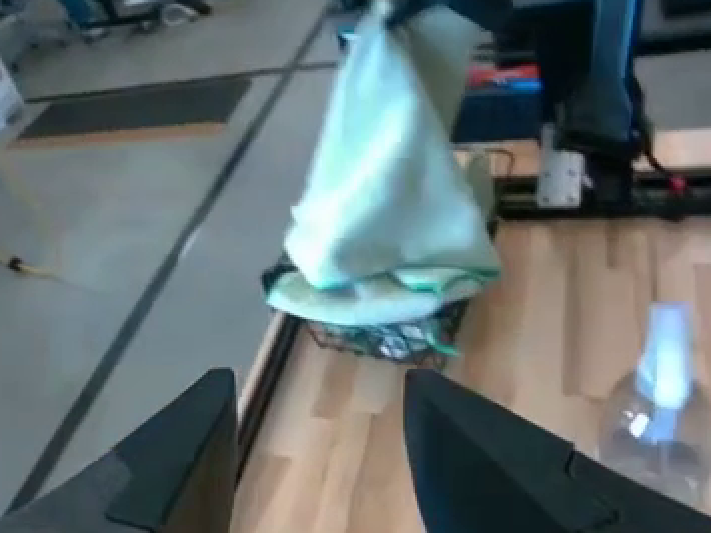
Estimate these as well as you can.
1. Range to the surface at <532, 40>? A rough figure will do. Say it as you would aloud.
one hundred thirteen centimetres
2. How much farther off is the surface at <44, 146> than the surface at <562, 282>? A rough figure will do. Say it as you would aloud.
two hundred sixty-one centimetres
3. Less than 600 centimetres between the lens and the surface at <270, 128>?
yep
